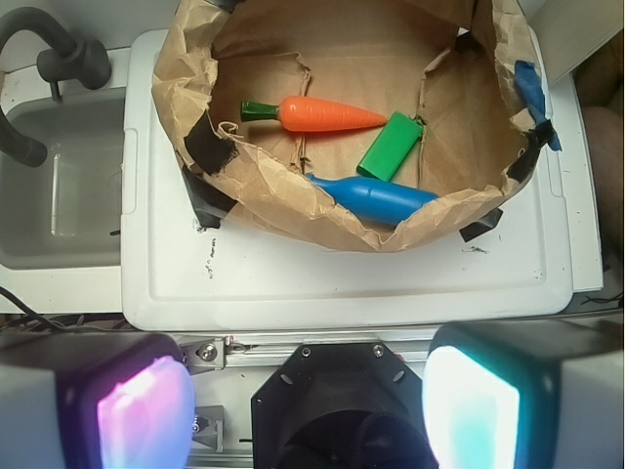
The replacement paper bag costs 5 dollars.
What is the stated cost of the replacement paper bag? The replacement paper bag costs 5 dollars.
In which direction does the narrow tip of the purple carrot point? The carrot is orange, pointing right.
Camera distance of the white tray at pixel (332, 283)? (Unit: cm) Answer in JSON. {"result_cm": 28.9}
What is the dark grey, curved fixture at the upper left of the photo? A sink faucet
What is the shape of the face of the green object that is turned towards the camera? Rectangular
